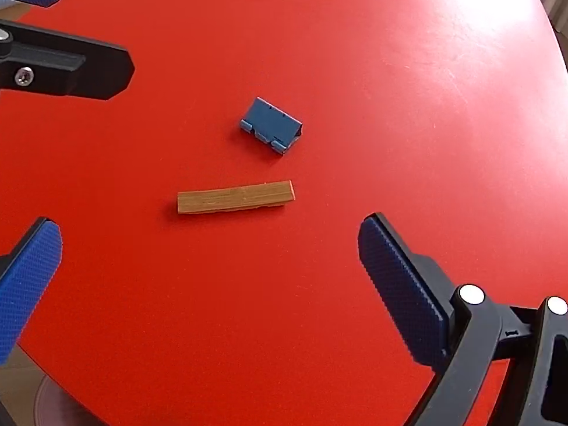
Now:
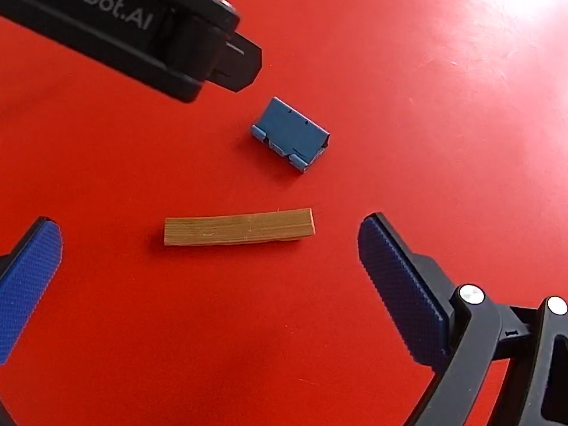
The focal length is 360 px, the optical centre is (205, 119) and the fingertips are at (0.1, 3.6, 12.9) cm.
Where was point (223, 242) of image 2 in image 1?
[224, 208]
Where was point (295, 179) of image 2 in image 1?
[277, 160]
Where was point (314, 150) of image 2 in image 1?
[290, 137]
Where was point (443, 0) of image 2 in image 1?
[400, 13]
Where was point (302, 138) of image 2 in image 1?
[280, 128]
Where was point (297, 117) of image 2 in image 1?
[276, 112]
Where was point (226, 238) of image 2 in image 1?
[226, 205]
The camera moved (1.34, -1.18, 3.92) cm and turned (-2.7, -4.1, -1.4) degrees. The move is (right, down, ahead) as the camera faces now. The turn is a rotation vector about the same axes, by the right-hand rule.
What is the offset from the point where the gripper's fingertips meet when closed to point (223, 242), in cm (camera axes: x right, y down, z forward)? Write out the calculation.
In image 1: (224, 208)
Lens distortion: small
Corrected for the turn = (224, 208) rotated by (2.7, 4.1, 1.4) degrees = (248, 191)
Parallax in y = 191 - 242 = -51 px
Pixels from centre = 191 - 119 = 72 px
Depth = (focal length * move down - pixels from centre * move ahead) / parallax = (360 * (-1.18) - 72 * 3.92) / (-51) = (-424.8 - 282.24) / (-51) = -707.04 / (-51) = 13.9 cm
Right of the camera: about 0.7 cm
Down from the camera: about 4.9 cm
Offset = (right, down, depth) - fingertips = (0.7, 4.9, 13.9) - (0.1, 3.6, 12.9) = (0.6, 1.3, 1.0) cm
Would closing now pinch that exact spot? maybe
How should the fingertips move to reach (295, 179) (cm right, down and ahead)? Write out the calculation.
In image 1: (277, 160)
Lens distortion: small
Corrected for the turn = (277, 160) rotated by (2.7, 4.1, 1.4) degrees = (303, 146)
Parallax in y = 146 - 179 = -33 px
Pixels from centre = 146 - 119 = 27 px
Depth = (focal length * move down - pixels from centre * move ahead) / parallax = (360 * (-1.18) - 27 * 3.92) / (-33) = (-424.8 - 105.84) / (-33) = -530.64 / (-33) = 16.1 cm
Right of the camera = (x - centre x) * depth / focal length = (295 - 205) * 16.1 / 360 = 4.0 cm
Down from the camera = (y - centre y) * depth / focal length = (179 - 119) * 16.1 / 360 = 2.7 cm
Offset = (right, down, depth) - fingertips = (4.0, 2.7, 16.1) - (0.1, 3.6, 12.9) = (3.9, -0.9, 3.2) cm
Would closing now pinch that exact spot? no
